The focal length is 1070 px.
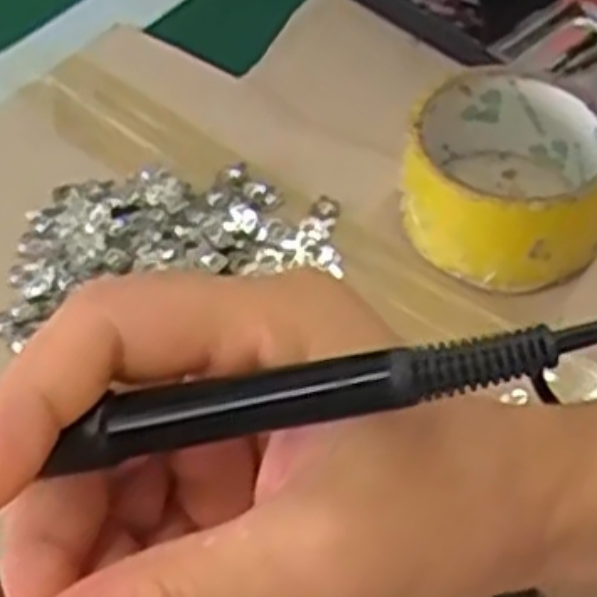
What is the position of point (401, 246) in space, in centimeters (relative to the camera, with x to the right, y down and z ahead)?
(4.3, -2.2, 44.1)

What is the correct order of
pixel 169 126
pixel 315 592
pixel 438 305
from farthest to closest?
pixel 169 126, pixel 438 305, pixel 315 592

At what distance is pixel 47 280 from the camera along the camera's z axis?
0.42 meters

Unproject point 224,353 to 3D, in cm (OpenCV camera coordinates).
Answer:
(-1.6, 1.2, 23.0)

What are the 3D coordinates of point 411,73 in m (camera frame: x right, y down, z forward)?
(0.056, -0.112, 0.525)

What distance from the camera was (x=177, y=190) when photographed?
46.0 centimetres

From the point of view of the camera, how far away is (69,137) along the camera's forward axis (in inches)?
19.29

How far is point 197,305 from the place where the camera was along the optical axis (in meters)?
0.23

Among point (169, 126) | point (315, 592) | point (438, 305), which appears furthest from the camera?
point (169, 126)

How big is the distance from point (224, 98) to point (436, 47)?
4.41 inches

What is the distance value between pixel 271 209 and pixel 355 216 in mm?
36

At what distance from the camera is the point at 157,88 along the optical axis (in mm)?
510

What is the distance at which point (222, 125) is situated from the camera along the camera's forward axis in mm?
489

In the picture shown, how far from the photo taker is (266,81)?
1.667ft

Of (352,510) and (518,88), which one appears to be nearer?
(352,510)

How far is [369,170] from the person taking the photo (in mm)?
475

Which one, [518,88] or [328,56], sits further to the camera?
[328,56]

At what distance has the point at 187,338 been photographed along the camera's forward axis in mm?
225

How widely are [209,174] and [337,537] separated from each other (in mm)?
280

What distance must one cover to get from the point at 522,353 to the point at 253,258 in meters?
0.23

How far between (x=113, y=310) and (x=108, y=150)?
27.7 cm

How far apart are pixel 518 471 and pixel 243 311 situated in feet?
0.24
